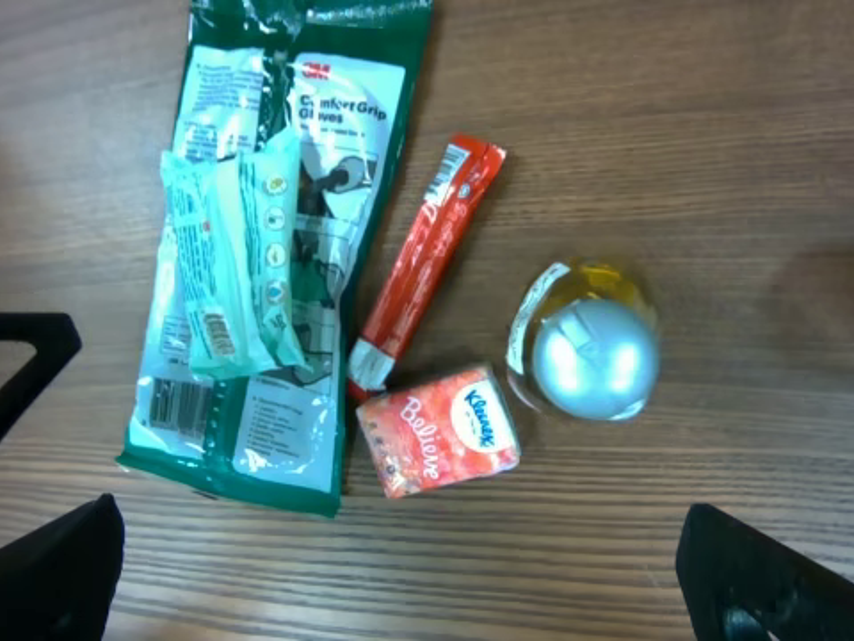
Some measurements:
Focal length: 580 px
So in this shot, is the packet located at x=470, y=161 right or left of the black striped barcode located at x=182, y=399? right
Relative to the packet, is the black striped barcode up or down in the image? down
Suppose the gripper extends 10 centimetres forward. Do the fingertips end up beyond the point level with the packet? no
